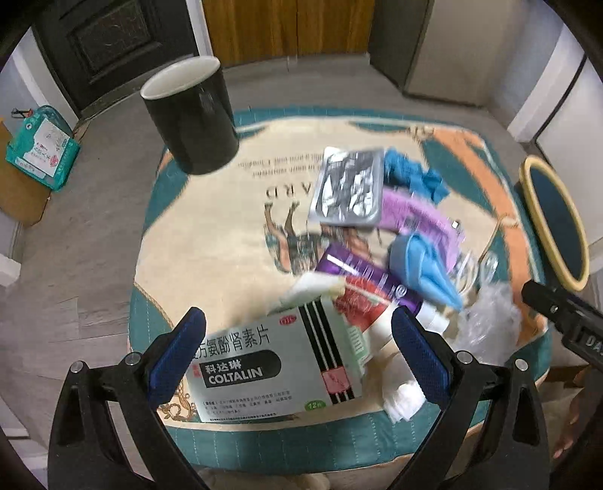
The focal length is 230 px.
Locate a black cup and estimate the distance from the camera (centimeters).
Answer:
[192, 117], 16.8 centimeters

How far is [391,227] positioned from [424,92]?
0.802 m

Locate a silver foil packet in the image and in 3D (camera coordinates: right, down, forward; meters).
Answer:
(349, 187), at (0.048, -0.057, 0.213)

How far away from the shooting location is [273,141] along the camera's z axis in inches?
10.11

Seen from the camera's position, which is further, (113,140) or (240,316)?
(113,140)

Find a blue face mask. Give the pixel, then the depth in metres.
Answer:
(422,271), 0.148 metres

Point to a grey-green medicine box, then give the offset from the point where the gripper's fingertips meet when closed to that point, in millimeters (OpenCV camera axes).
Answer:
(271, 366), offset (-17, 42, 4)

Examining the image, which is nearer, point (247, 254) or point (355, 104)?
point (247, 254)

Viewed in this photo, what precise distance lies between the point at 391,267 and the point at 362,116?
0.719 feet

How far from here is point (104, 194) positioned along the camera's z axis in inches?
20.59

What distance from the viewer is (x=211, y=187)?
23.2 cm

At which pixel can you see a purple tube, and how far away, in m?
(354, 264), 0.170 m

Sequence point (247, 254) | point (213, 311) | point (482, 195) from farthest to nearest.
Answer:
point (482, 195) → point (247, 254) → point (213, 311)

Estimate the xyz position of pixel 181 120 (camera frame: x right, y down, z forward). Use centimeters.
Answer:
(-10.4, -11.3, 16.5)

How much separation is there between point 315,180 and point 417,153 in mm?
147

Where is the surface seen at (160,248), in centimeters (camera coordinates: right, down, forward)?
(-13.9, 0.2, 20.4)

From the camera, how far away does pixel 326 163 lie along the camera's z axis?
24.0 cm

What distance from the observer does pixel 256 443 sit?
13.9 centimetres

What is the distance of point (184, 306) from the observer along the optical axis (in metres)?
0.184

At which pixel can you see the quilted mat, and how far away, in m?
(211, 241), 0.208 m

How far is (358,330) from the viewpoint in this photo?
140 millimetres

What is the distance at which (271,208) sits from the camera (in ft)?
0.731

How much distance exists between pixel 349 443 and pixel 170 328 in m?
0.185
